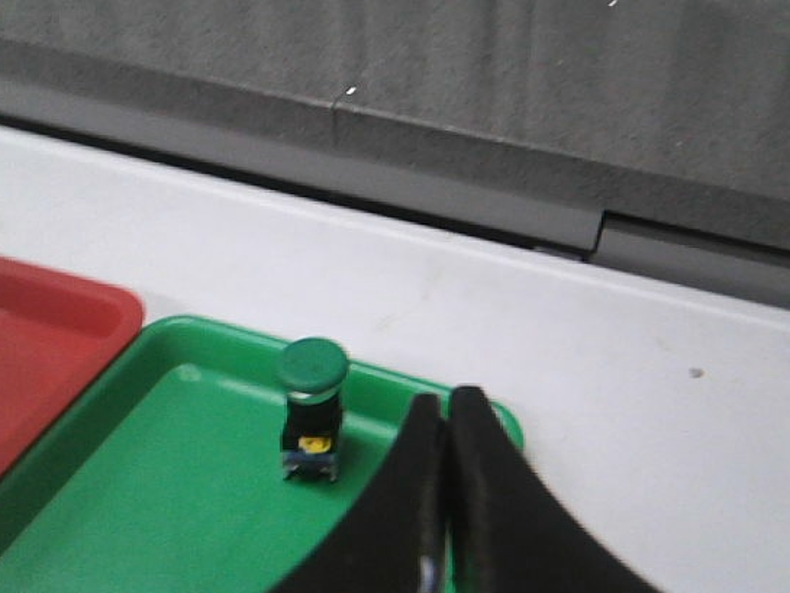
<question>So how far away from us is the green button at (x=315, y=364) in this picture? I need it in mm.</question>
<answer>369mm</answer>
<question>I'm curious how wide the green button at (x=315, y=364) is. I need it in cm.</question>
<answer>3.5cm</answer>
